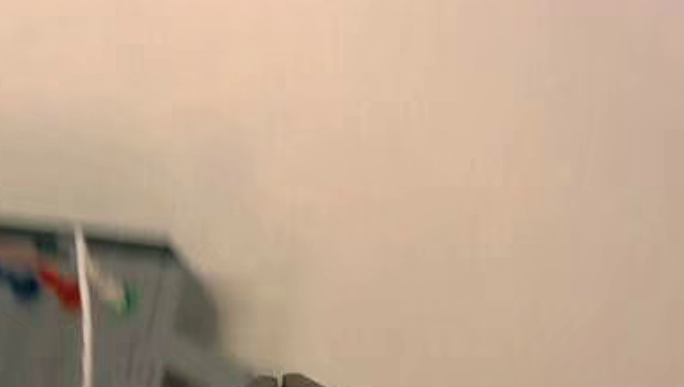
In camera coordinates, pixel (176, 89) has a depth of 17.7 inches.
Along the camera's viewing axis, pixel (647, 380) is 14.5 inches out.
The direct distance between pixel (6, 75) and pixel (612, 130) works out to 14.0 inches.
